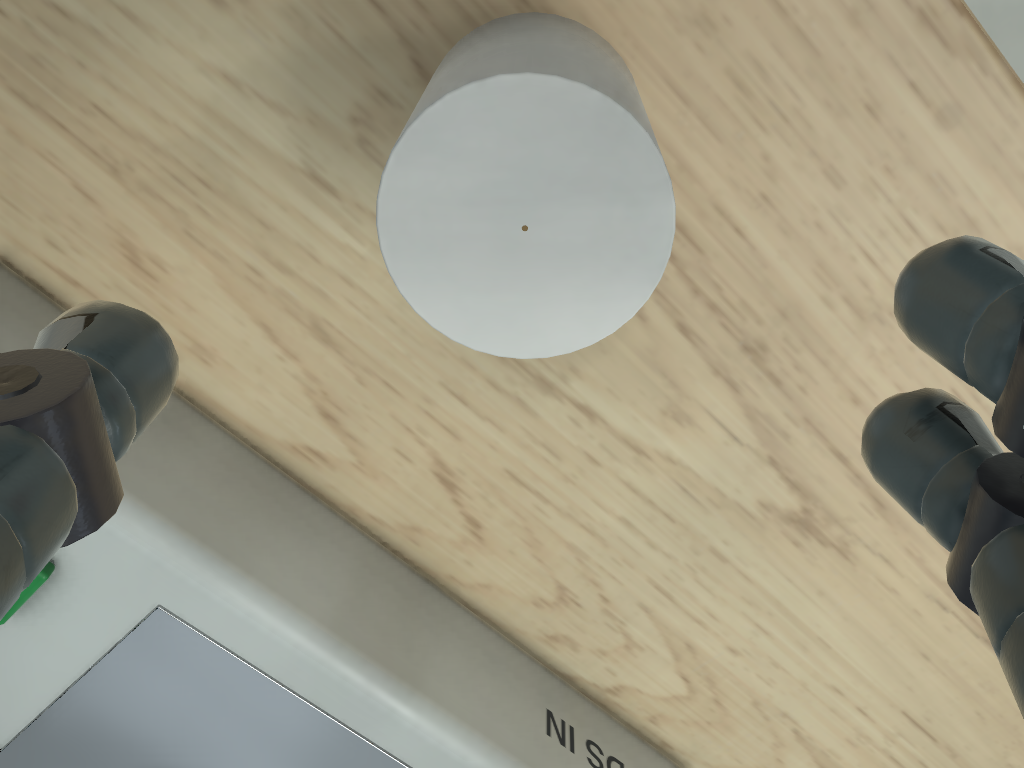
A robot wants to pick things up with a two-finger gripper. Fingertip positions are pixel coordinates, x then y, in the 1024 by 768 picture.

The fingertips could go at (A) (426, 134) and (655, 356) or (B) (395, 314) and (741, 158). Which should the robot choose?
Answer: B

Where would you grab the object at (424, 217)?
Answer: [[351, 164], [710, 188]]

